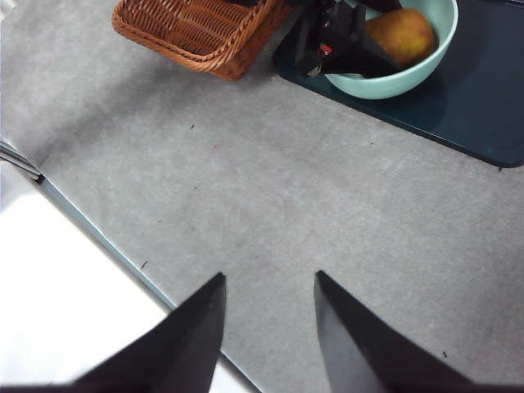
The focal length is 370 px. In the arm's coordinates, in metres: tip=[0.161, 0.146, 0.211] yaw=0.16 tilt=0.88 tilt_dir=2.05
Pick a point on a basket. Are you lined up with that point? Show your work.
Basket: at (197, 28)
Spot straight below the gripper: (355, 336)
Offset right in the picture ≈ -0.155 m
Offset up in the picture ≈ 0.360 m
Picture right, in the arm's axes = (cos(yaw), sin(yaw)) = (cos(0.16), sin(0.16)) = (0.987, 0.159)
Picture up, in the arm's axes = (-sin(yaw), cos(yaw)) = (-0.159, 0.987)
Move = offset right * picture right + offset up * picture up = -0.155 * (0.987, 0.159) + 0.360 * (-0.159, 0.987) = (-0.210, 0.331) m
Target = tip + move = (0.161, 0.146) + (-0.210, 0.331) = (-0.049, 0.477) m
Length of the move = sqrt((-0.210)^2 + 0.331^2) = 0.392 m
Lined up (within 0.02 m)? 0.392 >= 0.02, so no
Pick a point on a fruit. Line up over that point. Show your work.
Fruit: at (400, 34)
Spot straight below the gripper: (355, 336)
Offset right in the picture ≈ 0.069 m
Offset up in the picture ≈ 0.230 m
Picture right, in the arm's axes = (cos(yaw), sin(yaw)) = (cos(0.16), sin(0.16)) = (0.987, 0.159)
Picture up, in the arm's axes = (-sin(yaw), cos(yaw)) = (-0.159, 0.987)
Move = offset right * picture right + offset up * picture up = 0.069 * (0.987, 0.159) + 0.230 * (-0.159, 0.987) = (0.032, 0.238) m
Target = tip + move = (0.161, 0.146) + (0.032, 0.238) = (0.193, 0.384) m
Length of the move = sqrt(0.032^2 + 0.238^2) = 0.240 m
Already lined up (within 0.02 m)? 0.240 >= 0.02, so no
